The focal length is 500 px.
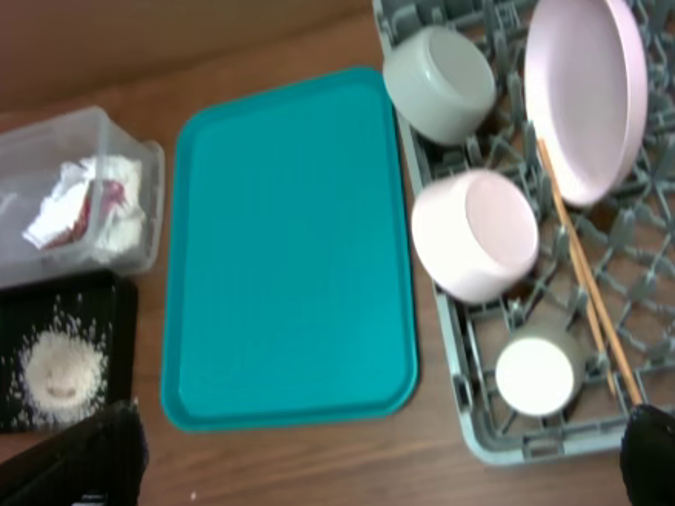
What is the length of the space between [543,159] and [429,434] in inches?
11.10

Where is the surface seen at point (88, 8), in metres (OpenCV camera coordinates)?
(-0.318, -0.315, 0.663)

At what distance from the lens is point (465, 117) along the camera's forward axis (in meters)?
0.45

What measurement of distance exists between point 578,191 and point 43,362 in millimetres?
679

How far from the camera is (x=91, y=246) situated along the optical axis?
0.59 meters

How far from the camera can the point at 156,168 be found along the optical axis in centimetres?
70.5

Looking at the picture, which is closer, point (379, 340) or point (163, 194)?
point (379, 340)

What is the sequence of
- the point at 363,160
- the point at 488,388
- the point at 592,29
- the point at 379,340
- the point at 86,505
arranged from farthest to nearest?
1. the point at 363,160
2. the point at 379,340
3. the point at 488,388
4. the point at 592,29
5. the point at 86,505

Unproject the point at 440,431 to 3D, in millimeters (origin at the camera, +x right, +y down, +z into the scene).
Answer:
(100, 172, 475)

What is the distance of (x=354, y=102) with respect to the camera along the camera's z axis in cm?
61.9

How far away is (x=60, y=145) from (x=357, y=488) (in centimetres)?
57.2

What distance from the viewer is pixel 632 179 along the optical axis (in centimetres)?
46.0

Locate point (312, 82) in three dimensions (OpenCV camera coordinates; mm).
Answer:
(-29, -217, 635)

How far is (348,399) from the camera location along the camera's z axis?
516 mm

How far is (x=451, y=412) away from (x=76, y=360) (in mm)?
482

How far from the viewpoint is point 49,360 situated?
0.68 meters

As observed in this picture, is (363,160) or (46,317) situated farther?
(46,317)

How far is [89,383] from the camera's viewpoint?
0.65 metres

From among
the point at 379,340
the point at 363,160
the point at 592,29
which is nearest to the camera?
the point at 592,29

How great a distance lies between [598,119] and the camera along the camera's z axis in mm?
396

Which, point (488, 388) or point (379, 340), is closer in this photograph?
point (488, 388)

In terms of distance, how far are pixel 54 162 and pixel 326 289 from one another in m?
0.45

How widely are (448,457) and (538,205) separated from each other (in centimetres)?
25.8
